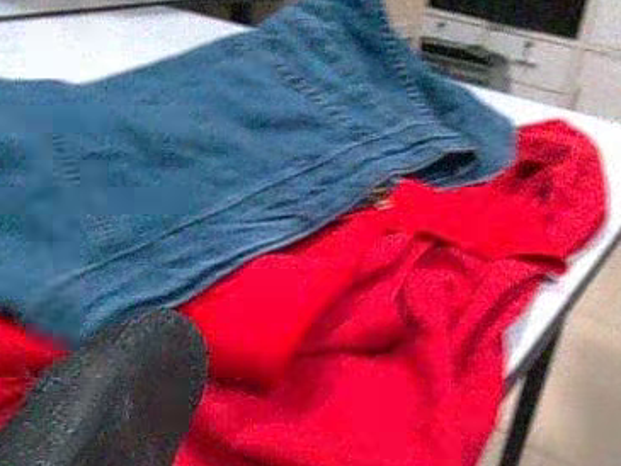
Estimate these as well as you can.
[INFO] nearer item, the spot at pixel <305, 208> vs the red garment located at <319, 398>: The red garment located at <319, 398>.
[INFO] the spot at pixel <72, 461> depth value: 62 mm.
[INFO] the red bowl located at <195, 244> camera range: Not in this picture.
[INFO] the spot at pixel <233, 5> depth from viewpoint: 1192 mm.
